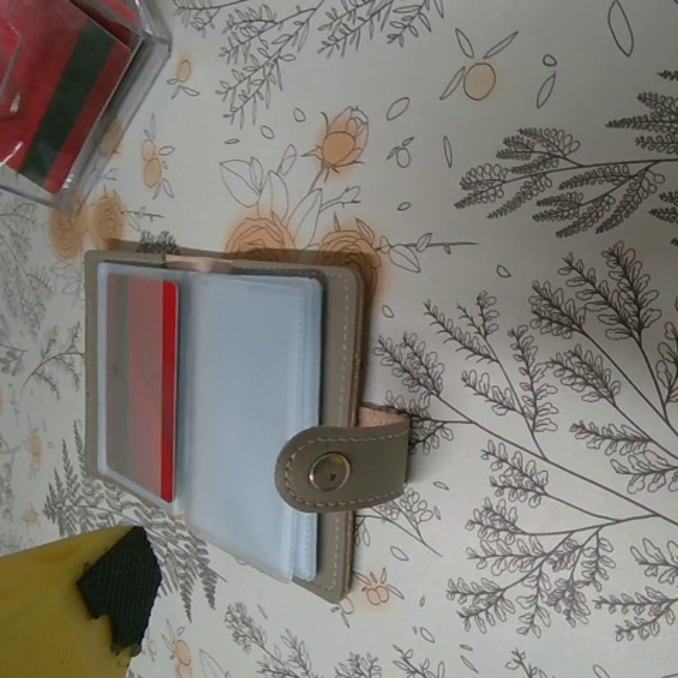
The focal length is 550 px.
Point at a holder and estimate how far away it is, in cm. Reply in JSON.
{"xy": [229, 424], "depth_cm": 18.6}
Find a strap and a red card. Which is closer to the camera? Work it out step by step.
Strap: pixel (331, 473), depth ~ 13.5 cm
Red card: pixel (144, 382), depth ~ 21.7 cm
Comparison: 13.5 < 21.7
Closer to the camera: strap
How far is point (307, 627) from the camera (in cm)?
18.5
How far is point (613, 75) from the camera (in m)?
0.120
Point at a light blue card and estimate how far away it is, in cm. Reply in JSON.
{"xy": [250, 403], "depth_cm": 17.9}
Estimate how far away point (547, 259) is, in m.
0.131
